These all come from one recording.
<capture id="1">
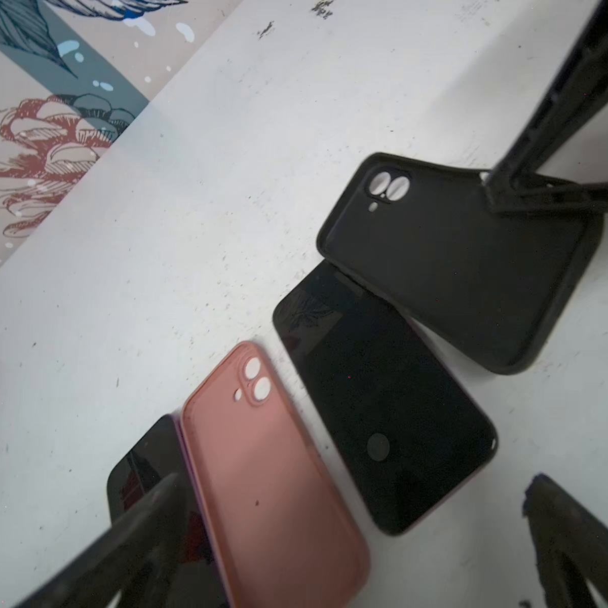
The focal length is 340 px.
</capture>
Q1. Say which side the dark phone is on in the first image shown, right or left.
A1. Right.

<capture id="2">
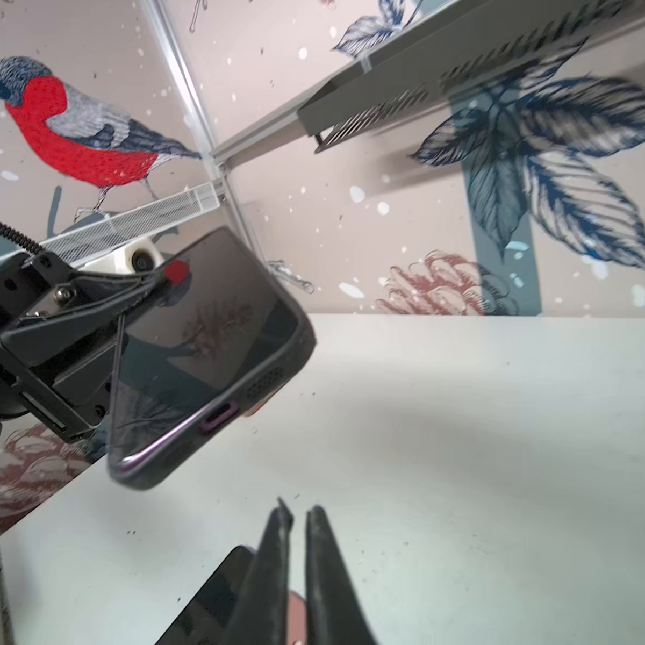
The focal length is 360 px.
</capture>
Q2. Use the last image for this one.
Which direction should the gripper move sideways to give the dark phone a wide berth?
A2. Right.

